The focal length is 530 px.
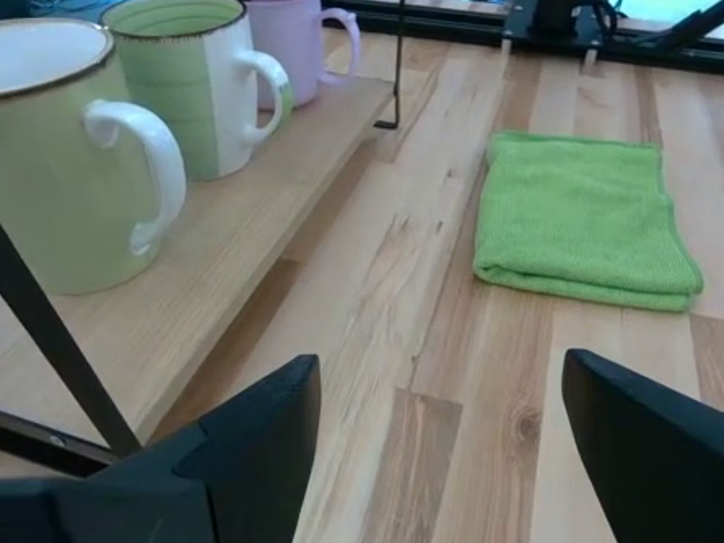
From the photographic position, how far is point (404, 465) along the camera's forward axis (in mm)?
273

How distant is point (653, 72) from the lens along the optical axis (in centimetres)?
64.5

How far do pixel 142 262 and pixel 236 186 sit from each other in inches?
3.84

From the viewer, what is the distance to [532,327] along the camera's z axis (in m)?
0.34

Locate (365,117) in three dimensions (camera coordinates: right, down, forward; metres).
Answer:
(0.003, -0.133, 0.460)

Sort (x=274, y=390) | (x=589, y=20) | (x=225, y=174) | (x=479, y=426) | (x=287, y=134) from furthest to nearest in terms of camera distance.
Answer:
(x=589, y=20)
(x=287, y=134)
(x=225, y=174)
(x=479, y=426)
(x=274, y=390)

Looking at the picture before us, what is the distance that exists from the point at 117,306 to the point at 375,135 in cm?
31.5

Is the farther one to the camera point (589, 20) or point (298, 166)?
point (589, 20)

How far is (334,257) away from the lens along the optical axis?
0.39 meters

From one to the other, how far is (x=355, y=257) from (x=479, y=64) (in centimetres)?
40.0

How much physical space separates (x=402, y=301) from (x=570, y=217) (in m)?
0.15

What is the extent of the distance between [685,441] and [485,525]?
20.9 cm

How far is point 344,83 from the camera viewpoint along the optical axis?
50.9cm

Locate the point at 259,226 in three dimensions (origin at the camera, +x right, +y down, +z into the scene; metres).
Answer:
(-0.066, -0.029, 0.347)

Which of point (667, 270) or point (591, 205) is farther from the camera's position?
point (591, 205)

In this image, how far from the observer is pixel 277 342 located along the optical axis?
33.5 cm

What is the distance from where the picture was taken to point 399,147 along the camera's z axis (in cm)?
51.1

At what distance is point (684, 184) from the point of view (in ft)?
1.51

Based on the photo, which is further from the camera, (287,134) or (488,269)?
(287,134)

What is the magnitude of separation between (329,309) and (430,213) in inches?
5.20

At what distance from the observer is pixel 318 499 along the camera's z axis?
0.853ft

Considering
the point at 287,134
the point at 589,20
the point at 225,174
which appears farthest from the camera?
the point at 589,20

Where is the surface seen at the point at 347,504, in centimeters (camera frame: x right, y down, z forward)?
(-0.7, 11.6, 25.8)
